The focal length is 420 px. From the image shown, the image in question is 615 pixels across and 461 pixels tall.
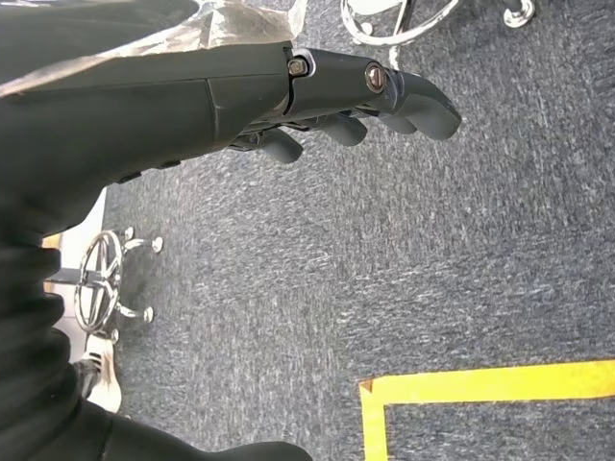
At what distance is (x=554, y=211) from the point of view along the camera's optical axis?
22.33 inches

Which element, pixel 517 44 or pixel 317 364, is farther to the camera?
pixel 317 364

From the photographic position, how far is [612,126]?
53.9 cm

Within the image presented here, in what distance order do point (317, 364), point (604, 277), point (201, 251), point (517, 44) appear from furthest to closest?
point (201, 251), point (317, 364), point (517, 44), point (604, 277)

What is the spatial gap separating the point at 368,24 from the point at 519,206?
1.688 feet

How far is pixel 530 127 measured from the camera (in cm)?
61.7

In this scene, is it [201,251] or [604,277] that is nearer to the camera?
[604,277]

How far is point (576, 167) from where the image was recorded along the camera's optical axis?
559mm

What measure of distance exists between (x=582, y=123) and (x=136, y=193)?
4.367 feet

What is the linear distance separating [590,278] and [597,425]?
0.183 m

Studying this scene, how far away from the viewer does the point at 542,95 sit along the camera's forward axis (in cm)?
61.3

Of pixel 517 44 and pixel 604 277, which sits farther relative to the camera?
pixel 517 44

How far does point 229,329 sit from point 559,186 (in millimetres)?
774

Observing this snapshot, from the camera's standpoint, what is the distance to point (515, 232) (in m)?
0.600

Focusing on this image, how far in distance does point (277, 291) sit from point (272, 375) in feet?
0.584

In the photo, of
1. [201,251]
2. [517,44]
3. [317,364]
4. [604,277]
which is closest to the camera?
[604,277]

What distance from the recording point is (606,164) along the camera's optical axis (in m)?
0.534

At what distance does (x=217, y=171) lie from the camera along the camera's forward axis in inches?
46.26

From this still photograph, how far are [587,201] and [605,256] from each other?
0.080 meters

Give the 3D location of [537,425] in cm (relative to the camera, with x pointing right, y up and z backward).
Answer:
(30.6, -26.1, -52.9)

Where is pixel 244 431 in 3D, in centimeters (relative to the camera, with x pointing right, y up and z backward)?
(-13.6, -44.0, -91.2)

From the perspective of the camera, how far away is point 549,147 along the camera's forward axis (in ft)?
1.940

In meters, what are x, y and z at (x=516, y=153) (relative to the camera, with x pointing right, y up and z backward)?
(0.324, 0.120, -0.624)
